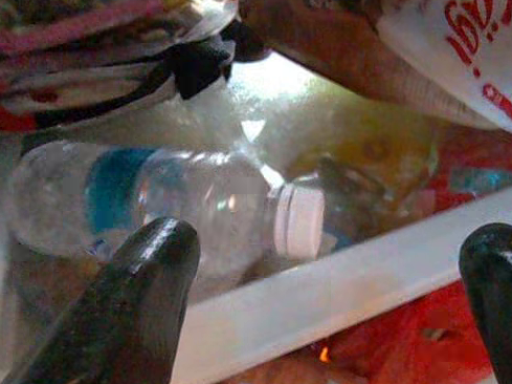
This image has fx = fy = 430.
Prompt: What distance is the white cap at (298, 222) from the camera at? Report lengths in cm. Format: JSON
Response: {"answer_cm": 16.8}

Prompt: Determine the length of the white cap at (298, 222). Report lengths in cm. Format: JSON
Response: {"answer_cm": 2.9}

